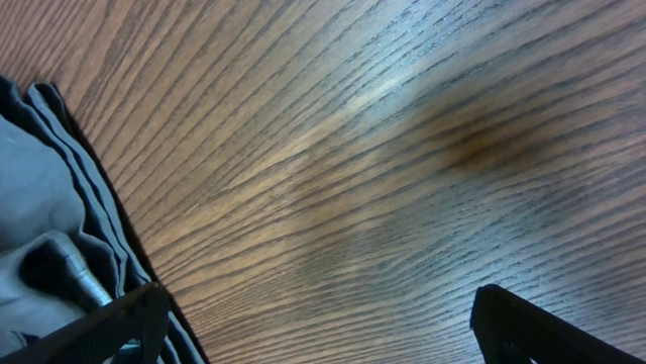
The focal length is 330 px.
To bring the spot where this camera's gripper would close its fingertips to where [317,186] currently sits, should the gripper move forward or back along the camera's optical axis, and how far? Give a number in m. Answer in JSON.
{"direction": "forward", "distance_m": 0.066}

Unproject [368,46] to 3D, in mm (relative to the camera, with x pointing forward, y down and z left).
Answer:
(135, -56, -20)

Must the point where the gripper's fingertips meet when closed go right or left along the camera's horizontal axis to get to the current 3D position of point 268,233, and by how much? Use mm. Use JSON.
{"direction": "left", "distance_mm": 28}

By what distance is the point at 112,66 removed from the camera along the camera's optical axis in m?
0.19

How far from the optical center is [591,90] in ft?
0.37

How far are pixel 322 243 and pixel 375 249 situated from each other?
1.08 inches

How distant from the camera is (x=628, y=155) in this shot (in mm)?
115

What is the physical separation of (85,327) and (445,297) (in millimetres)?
140

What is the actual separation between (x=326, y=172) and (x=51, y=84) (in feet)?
0.62

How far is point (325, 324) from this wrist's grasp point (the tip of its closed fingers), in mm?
97

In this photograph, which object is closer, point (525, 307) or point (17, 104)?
point (525, 307)

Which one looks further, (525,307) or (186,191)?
(186,191)

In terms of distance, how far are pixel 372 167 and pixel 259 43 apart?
77mm

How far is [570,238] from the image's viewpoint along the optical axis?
0.13m

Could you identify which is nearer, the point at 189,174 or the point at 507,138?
the point at 507,138

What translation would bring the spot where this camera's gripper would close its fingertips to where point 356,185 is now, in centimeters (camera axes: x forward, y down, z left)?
(5.9, -3.3, -1.7)

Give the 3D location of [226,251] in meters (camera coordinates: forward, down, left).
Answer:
(0.192, 0.041, 0.055)

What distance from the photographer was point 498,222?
0.446 ft

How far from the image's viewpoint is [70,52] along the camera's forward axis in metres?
0.19

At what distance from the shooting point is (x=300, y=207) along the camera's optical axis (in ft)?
0.55

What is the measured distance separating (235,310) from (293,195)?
90 mm

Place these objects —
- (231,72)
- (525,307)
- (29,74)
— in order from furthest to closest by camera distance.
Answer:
1. (29,74)
2. (231,72)
3. (525,307)

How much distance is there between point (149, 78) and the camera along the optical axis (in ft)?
0.59

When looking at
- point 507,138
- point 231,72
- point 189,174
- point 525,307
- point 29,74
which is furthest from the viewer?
point 29,74

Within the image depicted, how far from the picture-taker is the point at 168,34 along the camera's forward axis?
16.7 centimetres

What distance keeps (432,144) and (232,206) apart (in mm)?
110

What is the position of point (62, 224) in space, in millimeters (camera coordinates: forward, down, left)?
(217, 29, 172)
